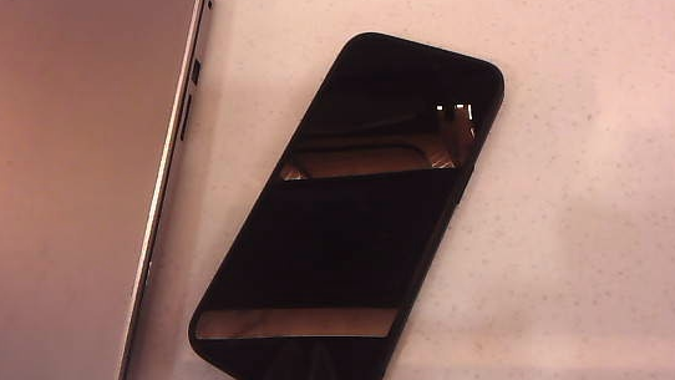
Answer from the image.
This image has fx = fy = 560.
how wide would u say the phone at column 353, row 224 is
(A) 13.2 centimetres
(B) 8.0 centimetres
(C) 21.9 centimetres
B
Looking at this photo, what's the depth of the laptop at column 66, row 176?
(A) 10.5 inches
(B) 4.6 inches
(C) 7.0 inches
A
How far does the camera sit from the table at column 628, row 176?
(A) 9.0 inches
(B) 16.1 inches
A
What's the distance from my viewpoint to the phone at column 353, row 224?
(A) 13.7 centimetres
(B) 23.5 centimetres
B
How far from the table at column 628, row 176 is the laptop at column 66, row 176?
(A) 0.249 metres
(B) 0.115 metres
A
